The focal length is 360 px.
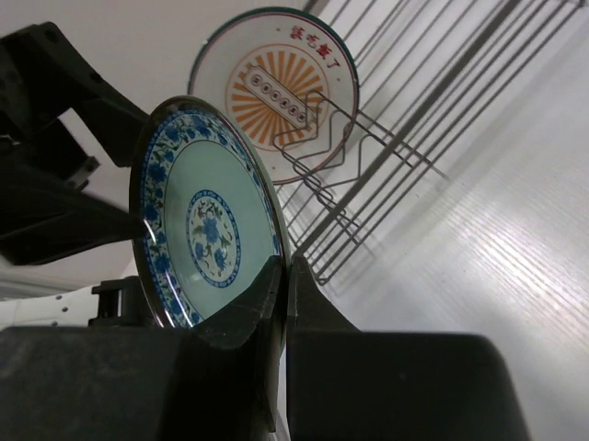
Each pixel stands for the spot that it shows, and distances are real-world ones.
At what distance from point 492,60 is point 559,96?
0.266 ft

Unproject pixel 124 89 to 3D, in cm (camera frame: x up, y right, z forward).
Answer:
(20.9, -29.0, 58.3)

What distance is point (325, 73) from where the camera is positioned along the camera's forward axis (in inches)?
16.49

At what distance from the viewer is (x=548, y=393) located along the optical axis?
254 millimetres

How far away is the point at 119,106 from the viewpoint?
233mm

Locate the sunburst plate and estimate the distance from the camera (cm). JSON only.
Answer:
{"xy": [276, 92], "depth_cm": 41.9}

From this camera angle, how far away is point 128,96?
1.940ft

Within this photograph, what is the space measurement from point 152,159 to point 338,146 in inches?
11.27

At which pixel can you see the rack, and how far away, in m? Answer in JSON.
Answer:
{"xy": [386, 138], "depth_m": 0.427}

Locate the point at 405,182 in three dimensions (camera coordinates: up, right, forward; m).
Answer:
(0.038, 0.112, 0.392)

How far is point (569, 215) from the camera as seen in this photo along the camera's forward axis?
0.280 metres

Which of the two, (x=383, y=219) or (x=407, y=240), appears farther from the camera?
(x=383, y=219)

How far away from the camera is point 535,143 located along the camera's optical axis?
0.313 metres

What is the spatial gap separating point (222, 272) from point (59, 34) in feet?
0.615

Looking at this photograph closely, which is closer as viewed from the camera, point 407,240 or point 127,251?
point 407,240

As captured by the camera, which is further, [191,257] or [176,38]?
[176,38]

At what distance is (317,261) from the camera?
44.2 cm

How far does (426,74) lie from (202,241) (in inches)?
13.56

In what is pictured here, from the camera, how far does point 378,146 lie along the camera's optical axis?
432 mm
